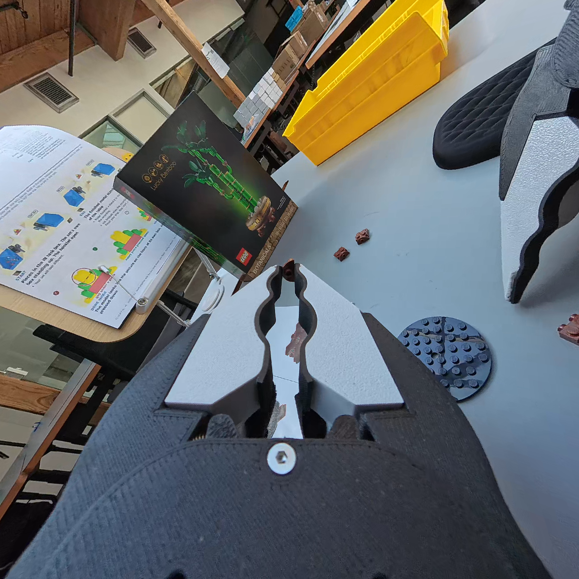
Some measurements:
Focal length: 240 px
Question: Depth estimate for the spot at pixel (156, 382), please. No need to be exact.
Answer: 7 centimetres

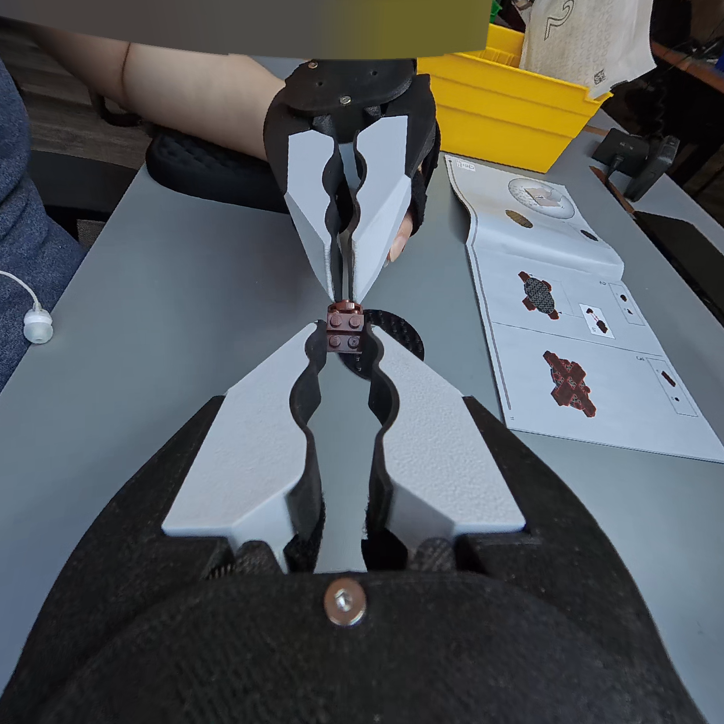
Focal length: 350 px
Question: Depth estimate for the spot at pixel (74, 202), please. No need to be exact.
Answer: 37 centimetres

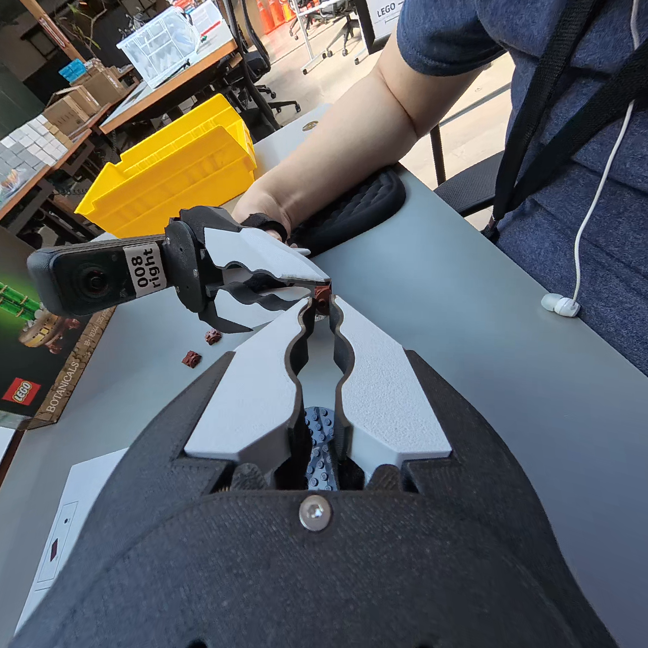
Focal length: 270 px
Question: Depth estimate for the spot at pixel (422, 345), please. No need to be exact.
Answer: 21 centimetres

